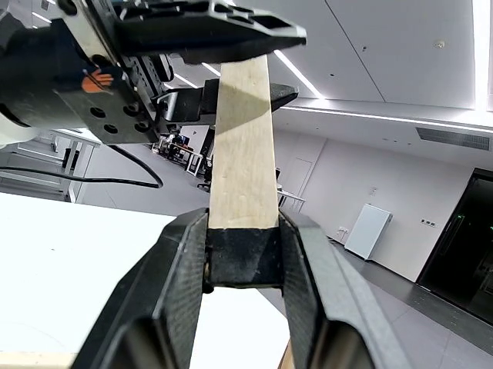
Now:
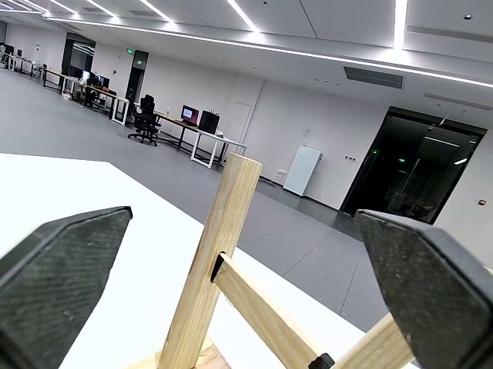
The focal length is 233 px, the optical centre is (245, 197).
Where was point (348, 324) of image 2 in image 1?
out of view
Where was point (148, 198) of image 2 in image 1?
hidden
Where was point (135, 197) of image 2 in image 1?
hidden
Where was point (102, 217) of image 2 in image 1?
on the gripper
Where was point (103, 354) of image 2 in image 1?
out of view
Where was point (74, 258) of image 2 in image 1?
on the gripper
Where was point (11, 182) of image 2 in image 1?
[105, 237]
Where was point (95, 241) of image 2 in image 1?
on the gripper
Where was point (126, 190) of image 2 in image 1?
hidden
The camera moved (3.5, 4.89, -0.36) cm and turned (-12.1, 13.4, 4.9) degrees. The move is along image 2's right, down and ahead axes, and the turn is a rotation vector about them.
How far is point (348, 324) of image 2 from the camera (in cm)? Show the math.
Match in image 1: out of view, so can't triangulate
Estimated depth ≈ 43.5 cm
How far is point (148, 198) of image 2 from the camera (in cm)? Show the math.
Match in image 1: hidden, so can't triangulate
Estimated depth ≈ 64.4 cm
